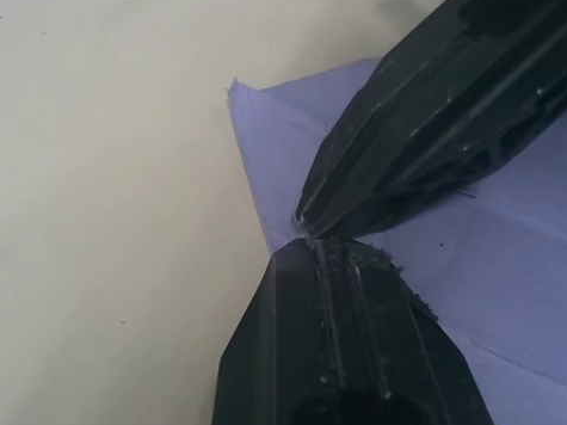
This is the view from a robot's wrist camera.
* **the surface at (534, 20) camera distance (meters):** 0.077
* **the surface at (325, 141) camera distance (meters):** 0.093
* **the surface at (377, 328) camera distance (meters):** 0.062
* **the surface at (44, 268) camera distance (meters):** 0.099
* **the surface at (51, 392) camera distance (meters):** 0.086
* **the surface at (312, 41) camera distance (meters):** 0.134
